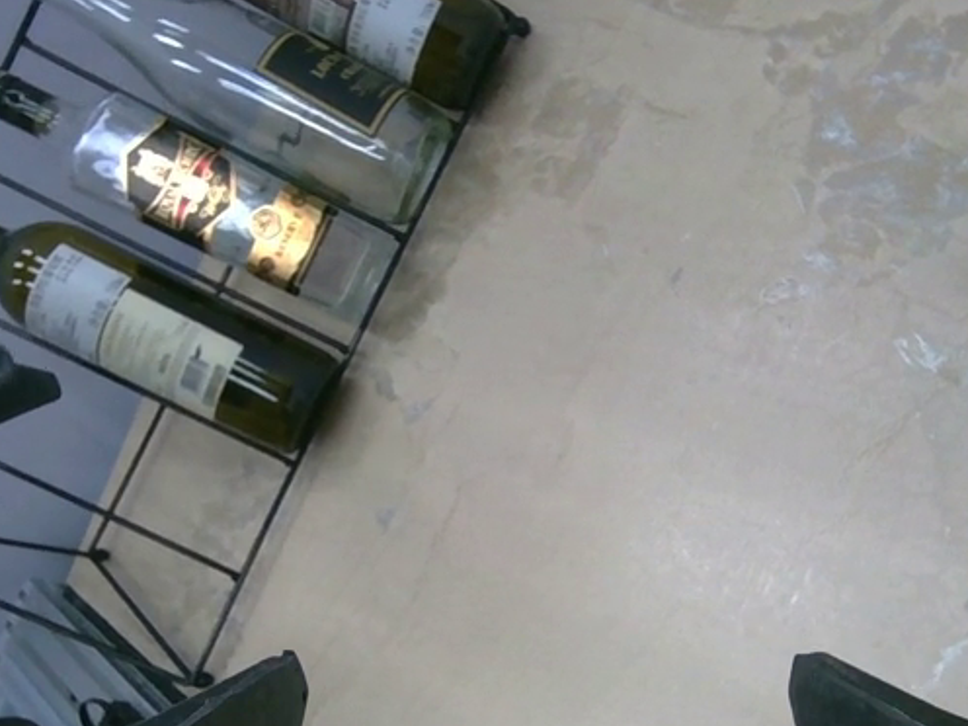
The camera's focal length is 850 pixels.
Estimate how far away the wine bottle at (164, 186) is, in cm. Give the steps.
Actual size ≈ 6.1 cm
Opposite edges: (147, 221), (191, 132)
Apparent size = sqrt((191 - 147)^2 + (221 - 132)^2) = 99 px
Depth = focal length * actual size / apparent size = 850 * 6.1 / 99 = 52.4 cm
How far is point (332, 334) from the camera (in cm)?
58.3
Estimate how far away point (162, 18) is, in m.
0.515
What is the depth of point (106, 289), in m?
0.509
